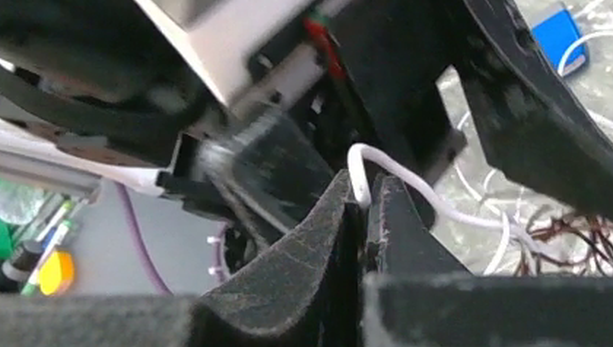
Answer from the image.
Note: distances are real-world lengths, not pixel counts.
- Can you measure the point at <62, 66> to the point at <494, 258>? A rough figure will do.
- 33 centimeters
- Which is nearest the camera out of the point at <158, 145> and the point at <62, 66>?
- the point at <62, 66>
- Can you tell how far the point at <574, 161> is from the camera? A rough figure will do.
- 20 centimeters
